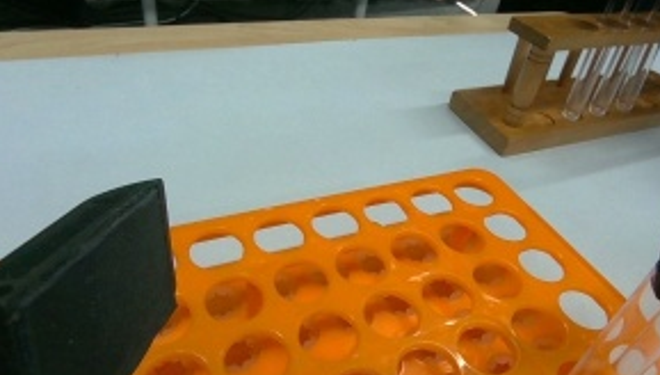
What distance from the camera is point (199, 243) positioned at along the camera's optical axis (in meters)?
0.181

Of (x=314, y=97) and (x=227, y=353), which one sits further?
(x=314, y=97)

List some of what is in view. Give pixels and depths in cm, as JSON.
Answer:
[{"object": "rack", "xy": [375, 307], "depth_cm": 16.5}]

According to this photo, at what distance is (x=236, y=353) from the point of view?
148 millimetres

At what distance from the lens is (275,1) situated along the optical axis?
87.94 inches

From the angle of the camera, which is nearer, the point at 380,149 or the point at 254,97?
the point at 380,149

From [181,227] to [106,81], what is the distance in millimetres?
215

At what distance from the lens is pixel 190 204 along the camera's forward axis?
0.860ft

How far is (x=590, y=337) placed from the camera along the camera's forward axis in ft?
0.529

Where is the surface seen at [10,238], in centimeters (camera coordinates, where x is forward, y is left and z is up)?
(23.2, 14.3, -2.3)

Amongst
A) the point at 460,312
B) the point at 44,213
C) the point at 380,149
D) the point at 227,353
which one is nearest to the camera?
the point at 227,353

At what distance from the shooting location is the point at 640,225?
28.9 cm

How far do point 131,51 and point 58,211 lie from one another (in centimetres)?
22.4

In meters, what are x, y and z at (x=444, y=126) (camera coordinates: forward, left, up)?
(0.352, -0.083, 0.044)

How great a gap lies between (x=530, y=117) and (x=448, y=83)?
8.5 cm

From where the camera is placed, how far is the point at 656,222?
11.52 inches

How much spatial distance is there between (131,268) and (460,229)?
5.83 inches

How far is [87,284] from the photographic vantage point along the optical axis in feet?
0.215
